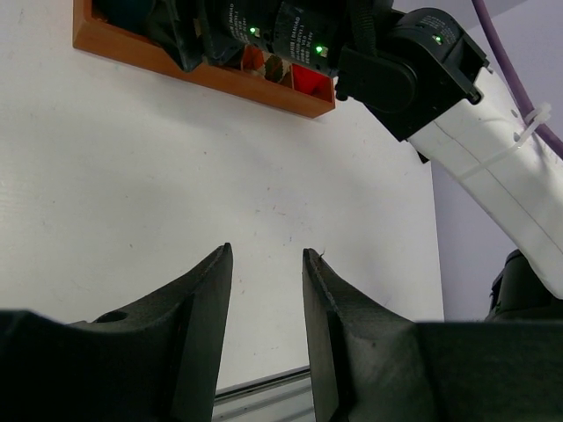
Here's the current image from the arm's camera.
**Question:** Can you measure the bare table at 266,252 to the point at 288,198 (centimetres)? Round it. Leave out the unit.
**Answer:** 9

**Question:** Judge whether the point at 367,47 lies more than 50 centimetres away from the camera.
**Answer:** No.

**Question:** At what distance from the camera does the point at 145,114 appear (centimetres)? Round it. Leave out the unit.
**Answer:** 38

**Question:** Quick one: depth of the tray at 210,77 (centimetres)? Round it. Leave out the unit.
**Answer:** 42

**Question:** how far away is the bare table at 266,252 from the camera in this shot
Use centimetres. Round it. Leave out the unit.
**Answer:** 47

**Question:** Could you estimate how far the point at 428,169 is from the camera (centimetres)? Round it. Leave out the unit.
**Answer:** 81

